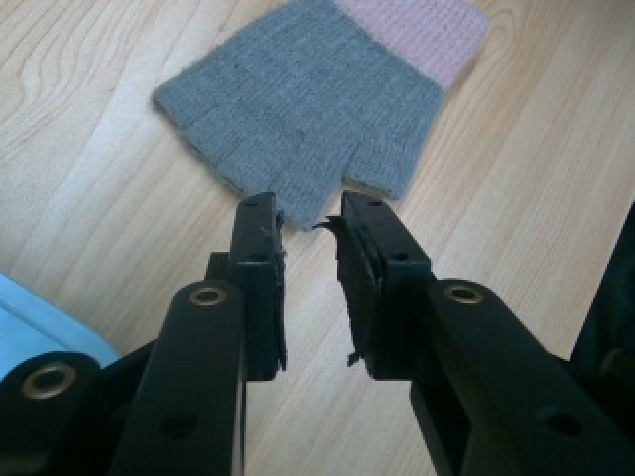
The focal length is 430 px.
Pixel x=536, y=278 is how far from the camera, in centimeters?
22.5
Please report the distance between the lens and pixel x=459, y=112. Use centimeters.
23.5
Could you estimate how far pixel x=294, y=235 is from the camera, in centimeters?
19.1
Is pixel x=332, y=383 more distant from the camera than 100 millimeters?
yes
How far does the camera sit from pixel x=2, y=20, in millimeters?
174
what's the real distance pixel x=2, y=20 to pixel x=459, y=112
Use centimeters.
22.2
